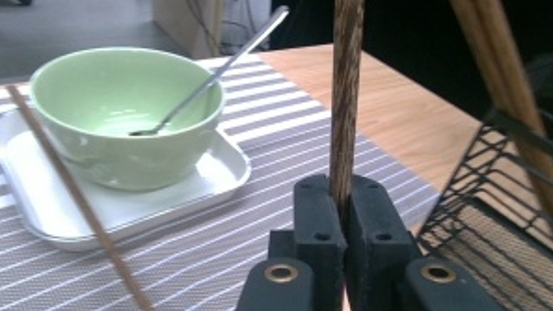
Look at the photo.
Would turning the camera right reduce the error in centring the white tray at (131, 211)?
no
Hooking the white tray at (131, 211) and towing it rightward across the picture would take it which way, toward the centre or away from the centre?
toward the centre
